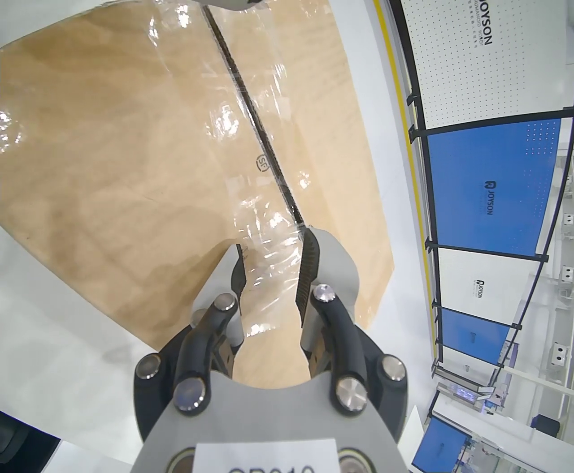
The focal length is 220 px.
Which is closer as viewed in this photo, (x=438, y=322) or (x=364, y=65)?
(x=364, y=65)

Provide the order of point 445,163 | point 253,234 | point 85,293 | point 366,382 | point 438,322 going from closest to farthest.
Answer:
point 366,382
point 85,293
point 253,234
point 445,163
point 438,322

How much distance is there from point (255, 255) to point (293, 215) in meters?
0.04

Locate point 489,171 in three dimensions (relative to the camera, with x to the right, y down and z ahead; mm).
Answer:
(1972, -625, 1862)

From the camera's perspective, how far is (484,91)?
1483 mm

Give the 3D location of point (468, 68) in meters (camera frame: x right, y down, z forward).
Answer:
(1.454, -1.290, 1.453)

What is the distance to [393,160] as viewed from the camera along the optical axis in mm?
1881

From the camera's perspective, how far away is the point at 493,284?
102.29 inches

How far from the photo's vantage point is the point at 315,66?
0.515 ft

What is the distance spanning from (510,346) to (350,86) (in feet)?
15.80

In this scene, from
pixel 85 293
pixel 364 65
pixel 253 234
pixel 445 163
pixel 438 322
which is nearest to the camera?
pixel 85 293

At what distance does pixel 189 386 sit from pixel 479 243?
131.59 inches

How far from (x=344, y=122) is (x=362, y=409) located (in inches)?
7.88

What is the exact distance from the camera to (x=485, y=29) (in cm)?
122.2

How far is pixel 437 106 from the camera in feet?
5.85

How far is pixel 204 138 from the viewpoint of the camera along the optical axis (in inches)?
4.66

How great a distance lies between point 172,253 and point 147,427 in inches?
2.93

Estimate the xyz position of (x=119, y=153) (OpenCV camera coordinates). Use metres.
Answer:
(-0.071, -0.039, 0.097)

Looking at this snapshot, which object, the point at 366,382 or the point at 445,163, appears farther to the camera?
the point at 445,163

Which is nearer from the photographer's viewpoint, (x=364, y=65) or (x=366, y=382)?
(x=366, y=382)

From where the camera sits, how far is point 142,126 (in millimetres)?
100

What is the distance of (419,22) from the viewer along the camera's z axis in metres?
1.44

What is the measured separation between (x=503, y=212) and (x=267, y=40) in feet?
9.71
